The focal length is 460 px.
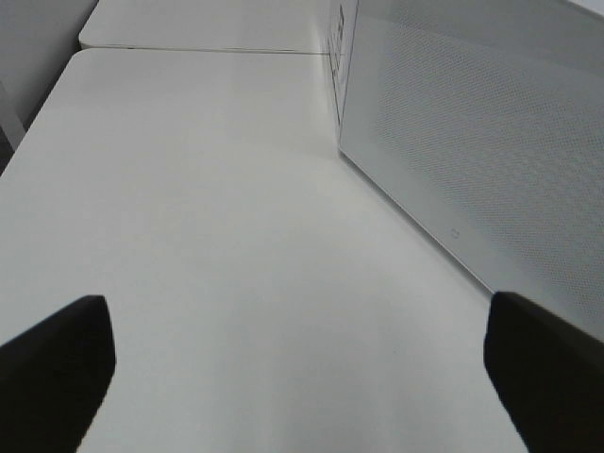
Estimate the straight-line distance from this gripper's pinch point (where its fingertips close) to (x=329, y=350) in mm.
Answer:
263

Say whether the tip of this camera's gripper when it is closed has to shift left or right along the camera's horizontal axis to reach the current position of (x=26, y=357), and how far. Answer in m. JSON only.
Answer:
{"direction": "left", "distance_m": 0.050}

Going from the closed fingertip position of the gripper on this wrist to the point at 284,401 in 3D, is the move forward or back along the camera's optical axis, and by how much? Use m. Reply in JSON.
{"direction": "forward", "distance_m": 0.220}

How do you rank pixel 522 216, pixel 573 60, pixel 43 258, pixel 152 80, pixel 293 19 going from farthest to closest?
pixel 293 19 > pixel 152 80 > pixel 43 258 > pixel 522 216 > pixel 573 60

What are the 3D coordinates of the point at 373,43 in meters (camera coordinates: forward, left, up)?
(0.413, -0.064, 0.143)

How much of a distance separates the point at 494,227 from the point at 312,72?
0.369 m

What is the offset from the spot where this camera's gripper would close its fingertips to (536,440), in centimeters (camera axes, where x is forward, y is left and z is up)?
(-2.0, -5.1, -1.9)

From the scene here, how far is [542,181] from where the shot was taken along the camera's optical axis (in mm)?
317

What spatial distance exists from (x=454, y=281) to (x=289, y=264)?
0.148 meters

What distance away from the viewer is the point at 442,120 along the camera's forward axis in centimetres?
37.5

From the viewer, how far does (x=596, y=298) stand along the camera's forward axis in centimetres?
31.1

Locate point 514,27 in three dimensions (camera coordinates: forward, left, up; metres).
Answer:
(0.294, -0.134, 0.111)

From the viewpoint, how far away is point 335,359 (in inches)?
14.33

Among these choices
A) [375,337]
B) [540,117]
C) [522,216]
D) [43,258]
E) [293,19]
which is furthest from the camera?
[293,19]

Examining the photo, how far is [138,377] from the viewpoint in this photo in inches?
13.77

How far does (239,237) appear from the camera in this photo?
446 millimetres

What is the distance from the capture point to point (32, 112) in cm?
60.6

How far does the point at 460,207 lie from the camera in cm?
39.3

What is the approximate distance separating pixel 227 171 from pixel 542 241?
0.312m

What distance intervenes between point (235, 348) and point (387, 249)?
6.60 inches

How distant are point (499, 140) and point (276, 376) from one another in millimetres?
238

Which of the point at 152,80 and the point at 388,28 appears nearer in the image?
the point at 388,28

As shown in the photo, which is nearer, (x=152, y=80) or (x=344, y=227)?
(x=344, y=227)

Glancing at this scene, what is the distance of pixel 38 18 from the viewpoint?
612 mm

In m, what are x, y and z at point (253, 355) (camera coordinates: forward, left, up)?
(0.365, 0.037, -0.117)

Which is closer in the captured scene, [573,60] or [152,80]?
[573,60]

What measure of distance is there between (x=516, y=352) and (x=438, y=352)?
0.928 ft
